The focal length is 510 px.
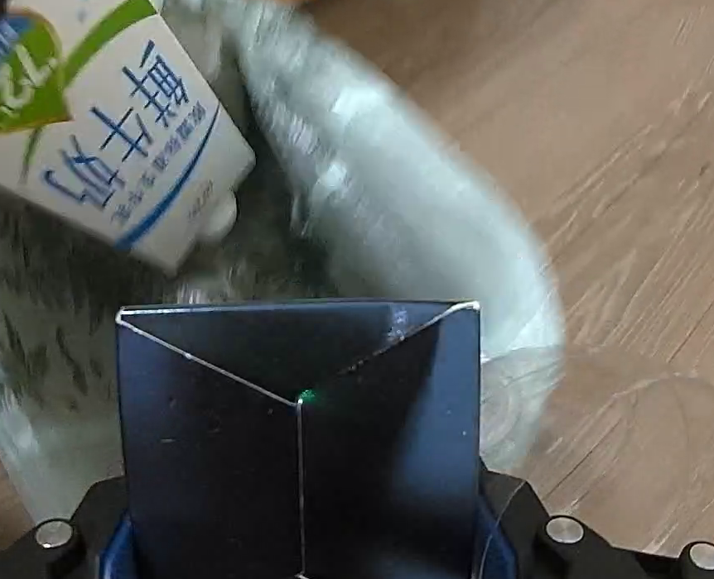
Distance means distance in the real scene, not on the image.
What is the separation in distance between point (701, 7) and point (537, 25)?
0.32m

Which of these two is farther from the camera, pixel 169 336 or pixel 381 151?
pixel 381 151

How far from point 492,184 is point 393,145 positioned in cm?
26.3

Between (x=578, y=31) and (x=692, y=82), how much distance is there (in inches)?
6.22

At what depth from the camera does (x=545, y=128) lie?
1.481 ft

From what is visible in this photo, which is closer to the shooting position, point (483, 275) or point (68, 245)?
point (483, 275)

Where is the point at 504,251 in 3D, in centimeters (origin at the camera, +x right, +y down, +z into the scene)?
(5.2, -1.3, 17.6)

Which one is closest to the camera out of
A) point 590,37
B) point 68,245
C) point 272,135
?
point 272,135

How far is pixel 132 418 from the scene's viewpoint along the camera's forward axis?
84mm

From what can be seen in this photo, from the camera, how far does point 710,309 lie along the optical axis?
1.331 feet

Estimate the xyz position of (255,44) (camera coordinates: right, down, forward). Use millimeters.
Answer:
(-43, -109, 205)

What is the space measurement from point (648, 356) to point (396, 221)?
312 mm

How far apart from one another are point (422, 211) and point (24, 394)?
19.1 centimetres

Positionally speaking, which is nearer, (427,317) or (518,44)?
(427,317)

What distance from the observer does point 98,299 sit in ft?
1.07

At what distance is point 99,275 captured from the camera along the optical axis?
1.093 feet

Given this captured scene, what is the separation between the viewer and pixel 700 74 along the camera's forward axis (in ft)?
1.59

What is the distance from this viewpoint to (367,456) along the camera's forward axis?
8.7 centimetres

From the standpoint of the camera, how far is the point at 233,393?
0.09 meters

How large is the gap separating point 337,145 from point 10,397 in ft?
0.59

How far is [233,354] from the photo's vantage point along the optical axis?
3.43 inches

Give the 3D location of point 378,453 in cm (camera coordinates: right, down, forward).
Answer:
(0.4, 2.9, 8.8)

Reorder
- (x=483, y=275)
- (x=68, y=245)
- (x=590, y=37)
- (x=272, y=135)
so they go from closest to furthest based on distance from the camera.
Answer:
(x=483, y=275) → (x=272, y=135) → (x=68, y=245) → (x=590, y=37)
